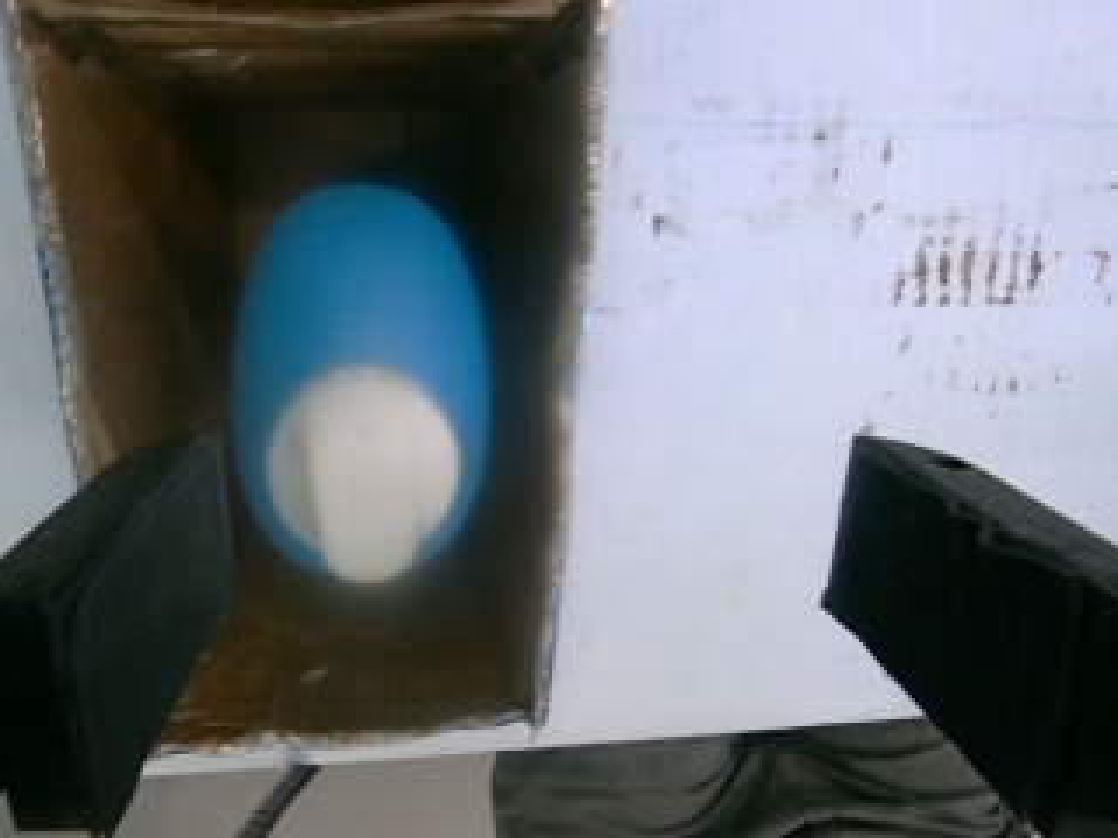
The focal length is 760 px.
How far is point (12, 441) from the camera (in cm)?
31.6
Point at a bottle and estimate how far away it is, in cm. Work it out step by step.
Location: (358, 333)
Opposite edges: (232, 382), (490, 382)
Size in pixels = 490 - 232 = 258 px
Real size ≈ 5.2 cm
Depth = focal length × real size / size in pixels = 760 × 5.2 / 258 = 15.3 cm
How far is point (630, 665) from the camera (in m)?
0.377
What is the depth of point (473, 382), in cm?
15.3
